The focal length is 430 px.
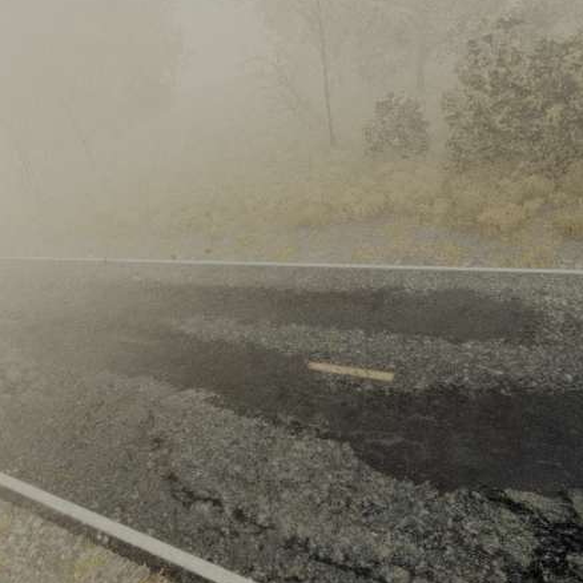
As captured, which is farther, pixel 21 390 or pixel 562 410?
pixel 21 390

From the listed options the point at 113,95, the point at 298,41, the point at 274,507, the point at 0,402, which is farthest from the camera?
the point at 298,41

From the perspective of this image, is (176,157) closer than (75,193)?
No

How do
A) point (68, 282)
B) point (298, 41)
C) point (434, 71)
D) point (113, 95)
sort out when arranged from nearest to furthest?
point (68, 282), point (113, 95), point (434, 71), point (298, 41)

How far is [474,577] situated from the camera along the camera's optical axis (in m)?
4.69

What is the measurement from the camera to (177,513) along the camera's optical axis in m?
5.77

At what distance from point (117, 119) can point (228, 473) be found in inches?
1099

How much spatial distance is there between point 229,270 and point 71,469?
246 inches

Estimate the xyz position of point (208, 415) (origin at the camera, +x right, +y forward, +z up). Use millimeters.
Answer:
(-1454, 7104, -2143)

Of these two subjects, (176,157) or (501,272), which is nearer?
(501,272)

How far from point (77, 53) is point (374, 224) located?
895 inches

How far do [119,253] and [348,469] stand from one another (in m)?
11.3

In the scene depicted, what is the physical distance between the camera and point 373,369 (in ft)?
24.2

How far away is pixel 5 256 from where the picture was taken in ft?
53.4

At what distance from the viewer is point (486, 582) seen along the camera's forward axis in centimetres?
464

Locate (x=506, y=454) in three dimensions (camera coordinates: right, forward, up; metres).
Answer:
(2.74, 5.77, -2.12)

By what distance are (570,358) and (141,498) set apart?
682cm

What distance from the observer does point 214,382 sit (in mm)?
7745

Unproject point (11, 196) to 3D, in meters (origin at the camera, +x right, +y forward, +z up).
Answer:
(-17.26, 24.65, 5.84)

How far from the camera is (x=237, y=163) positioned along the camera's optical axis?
20451mm

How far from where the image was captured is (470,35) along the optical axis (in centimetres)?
1922

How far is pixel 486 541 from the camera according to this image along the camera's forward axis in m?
4.96
